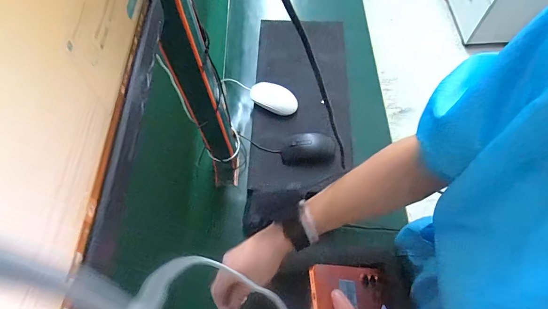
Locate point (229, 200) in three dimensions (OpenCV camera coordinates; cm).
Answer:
(-9.3, 9.6, 66.9)

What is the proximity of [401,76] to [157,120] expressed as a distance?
135.9 centimetres

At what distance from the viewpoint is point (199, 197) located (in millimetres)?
654

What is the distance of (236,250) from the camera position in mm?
451

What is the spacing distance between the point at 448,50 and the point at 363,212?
1613mm

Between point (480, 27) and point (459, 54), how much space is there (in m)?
0.150

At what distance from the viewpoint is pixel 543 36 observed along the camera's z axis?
0.746ft

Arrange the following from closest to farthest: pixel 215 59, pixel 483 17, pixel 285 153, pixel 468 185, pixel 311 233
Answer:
pixel 468 185 < pixel 311 233 < pixel 285 153 < pixel 215 59 < pixel 483 17

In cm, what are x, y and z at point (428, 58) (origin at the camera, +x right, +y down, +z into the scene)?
(79.7, -49.5, 164.8)

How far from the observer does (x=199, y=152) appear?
26.22 inches

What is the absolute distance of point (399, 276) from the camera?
0.549 metres

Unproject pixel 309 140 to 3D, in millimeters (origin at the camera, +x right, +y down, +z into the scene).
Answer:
(74, -29, 657)

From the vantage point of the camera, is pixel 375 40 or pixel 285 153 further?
pixel 375 40

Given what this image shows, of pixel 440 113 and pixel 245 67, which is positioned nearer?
pixel 440 113

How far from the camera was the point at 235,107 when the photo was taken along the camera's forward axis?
75.7cm

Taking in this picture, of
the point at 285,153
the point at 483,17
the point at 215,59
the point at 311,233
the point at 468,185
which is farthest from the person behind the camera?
the point at 483,17

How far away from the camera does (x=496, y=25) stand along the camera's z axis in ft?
5.219

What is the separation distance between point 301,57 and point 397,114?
3.042 ft

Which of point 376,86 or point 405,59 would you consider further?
point 405,59

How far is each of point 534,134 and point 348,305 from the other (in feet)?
0.934

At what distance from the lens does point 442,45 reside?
170.5cm

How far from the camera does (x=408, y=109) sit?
155.1 centimetres

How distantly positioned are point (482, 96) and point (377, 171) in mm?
157
